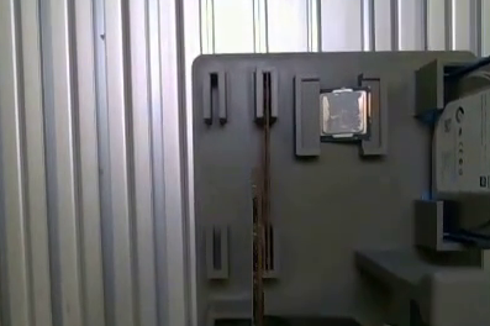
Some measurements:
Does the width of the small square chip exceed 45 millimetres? nope
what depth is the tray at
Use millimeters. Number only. 353
